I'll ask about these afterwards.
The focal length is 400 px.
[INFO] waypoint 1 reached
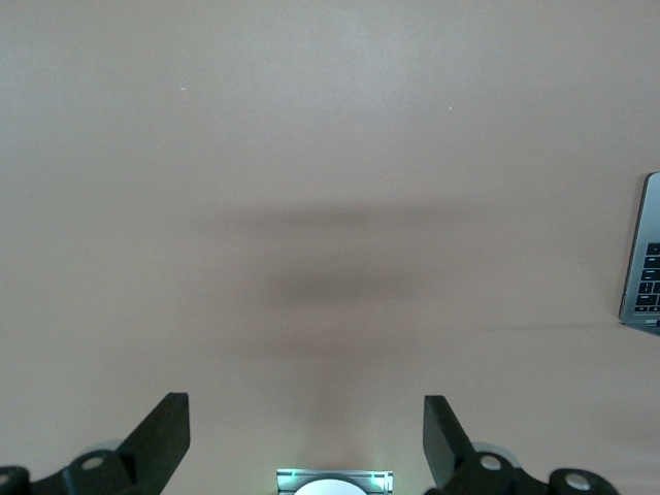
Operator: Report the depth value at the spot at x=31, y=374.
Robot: About 24.6 inches
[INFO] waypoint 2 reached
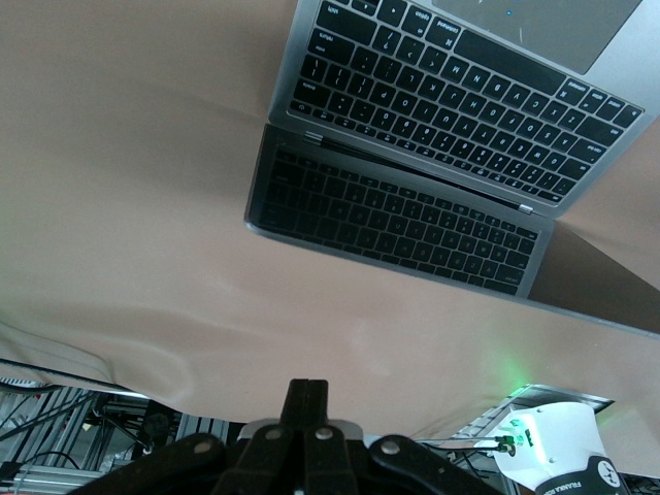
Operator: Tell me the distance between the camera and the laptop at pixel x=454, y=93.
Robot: About 12.5 inches
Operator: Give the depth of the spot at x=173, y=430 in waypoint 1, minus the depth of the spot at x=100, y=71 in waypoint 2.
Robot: -6.5 inches
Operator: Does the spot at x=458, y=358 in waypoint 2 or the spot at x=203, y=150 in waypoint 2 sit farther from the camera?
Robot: The spot at x=458, y=358 in waypoint 2
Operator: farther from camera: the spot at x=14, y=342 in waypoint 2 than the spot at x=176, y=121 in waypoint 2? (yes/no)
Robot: Yes
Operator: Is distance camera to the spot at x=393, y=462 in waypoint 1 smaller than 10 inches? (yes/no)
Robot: No
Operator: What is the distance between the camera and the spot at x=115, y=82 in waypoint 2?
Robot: About 12.1 inches
